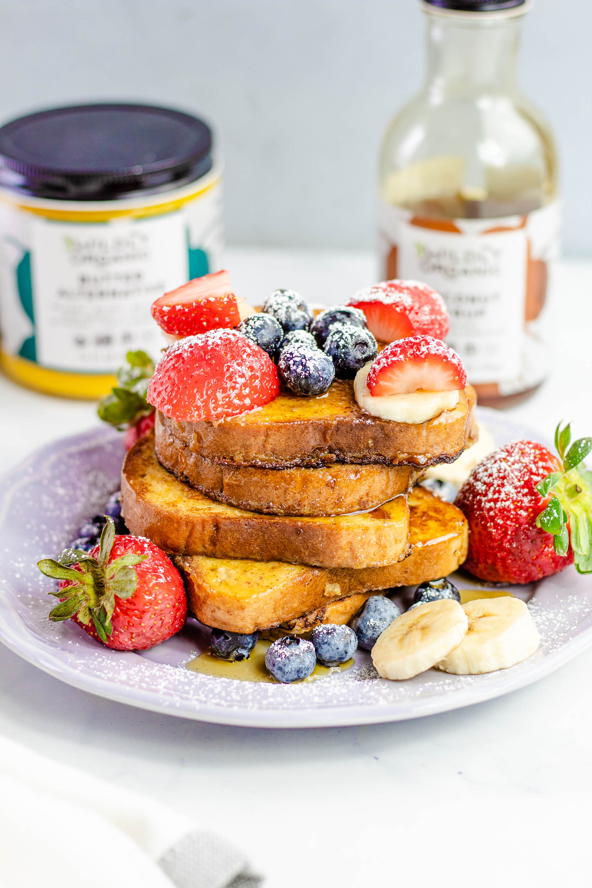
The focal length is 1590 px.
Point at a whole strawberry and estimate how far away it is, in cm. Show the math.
Location: (119, 591)
Edges: (39, 561), (185, 616)
Apparent span = √((185 - 39)² + (616 - 561)²) = 156 px
Real span ≈ 4.7 cm
Distance from the camera = focal length × real span / apparent span = 1590 × 4.7 / 156 = 47.9 cm
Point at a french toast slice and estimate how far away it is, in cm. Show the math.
Location: (323, 433)
Edges: (158, 436), (475, 431)
Apparent span = √((475 - 158)² + (436 - 431)²) = 317 px
Real span ≈ 10.0 cm
Distance from the camera = focal length × real span / apparent span = 1590 × 10.0 / 317 = 50.2 cm
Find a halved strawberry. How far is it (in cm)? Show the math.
Location: (212, 377)
Edges: (148, 386), (274, 368)
Apparent span = √((274 - 148)² + (386 - 368)²) = 127 px
Real span ≈ 3.9 cm
Distance from the camera = focal length × real span / apparent span = 1590 × 3.9 / 127 = 48.8 cm
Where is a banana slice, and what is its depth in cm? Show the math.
Location: (493, 638)
Edges: (445, 671), (529, 611)
Apparent span = √((529 - 445)² + (671 - 611)²) = 103 px
Real span ≈ 3.1 cm
Distance from the camera = focal length × real span / apparent span = 1590 × 3.1 / 103 = 47.9 cm
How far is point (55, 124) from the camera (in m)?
0.69
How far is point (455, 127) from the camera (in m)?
0.65
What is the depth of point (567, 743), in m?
0.47
